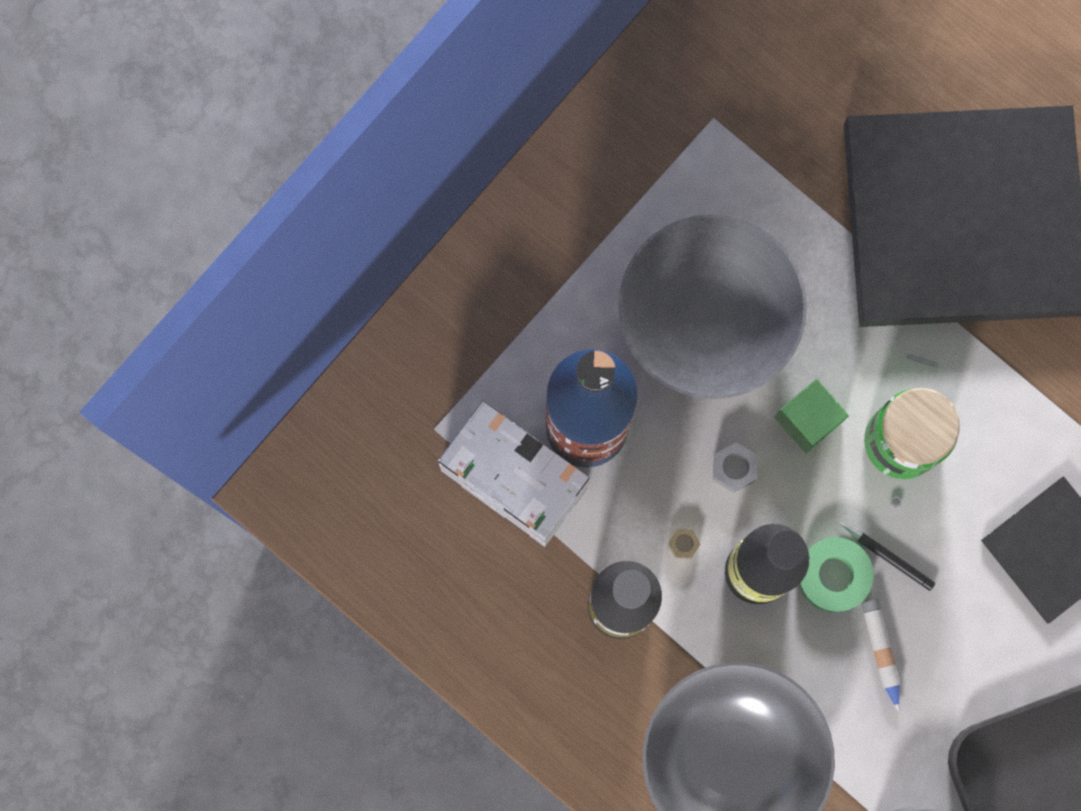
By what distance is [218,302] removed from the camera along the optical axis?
5.270 ft

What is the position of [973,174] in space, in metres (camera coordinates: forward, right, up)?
(1.895, 0.403, 0.215)

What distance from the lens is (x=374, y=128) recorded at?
5.349ft

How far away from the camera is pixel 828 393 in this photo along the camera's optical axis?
1.844 m

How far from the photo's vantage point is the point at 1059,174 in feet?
6.217

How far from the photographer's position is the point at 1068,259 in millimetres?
1882

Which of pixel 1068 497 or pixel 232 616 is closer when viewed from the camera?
pixel 1068 497

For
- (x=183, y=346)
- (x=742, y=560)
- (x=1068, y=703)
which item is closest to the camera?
(x=183, y=346)

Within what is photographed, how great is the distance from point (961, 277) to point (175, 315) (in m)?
0.736

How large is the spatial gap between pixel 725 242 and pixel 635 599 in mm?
410

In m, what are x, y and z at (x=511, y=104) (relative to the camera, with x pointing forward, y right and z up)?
(1.974, -0.028, 0.292)

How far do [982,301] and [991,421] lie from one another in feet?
0.366

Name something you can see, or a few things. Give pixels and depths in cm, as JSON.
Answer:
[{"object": "nut", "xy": [742, 454], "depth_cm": 186.0}, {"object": "box", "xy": [513, 473], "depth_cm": 179.6}]

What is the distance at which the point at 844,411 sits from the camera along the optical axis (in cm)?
184.2

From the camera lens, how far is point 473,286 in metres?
1.908

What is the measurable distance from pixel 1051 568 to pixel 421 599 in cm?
57.6

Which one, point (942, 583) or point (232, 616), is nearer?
point (942, 583)

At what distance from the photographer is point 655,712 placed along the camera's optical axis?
178.0cm
